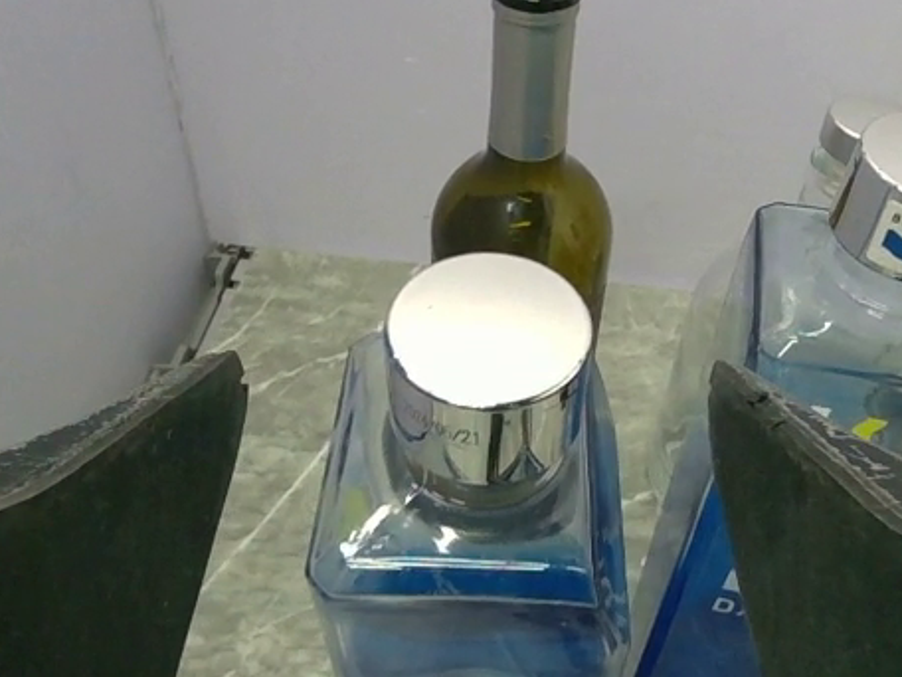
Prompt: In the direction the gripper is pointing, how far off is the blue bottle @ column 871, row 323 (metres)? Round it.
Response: 0.03m or so.

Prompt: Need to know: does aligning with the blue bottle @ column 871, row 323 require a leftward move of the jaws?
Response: no

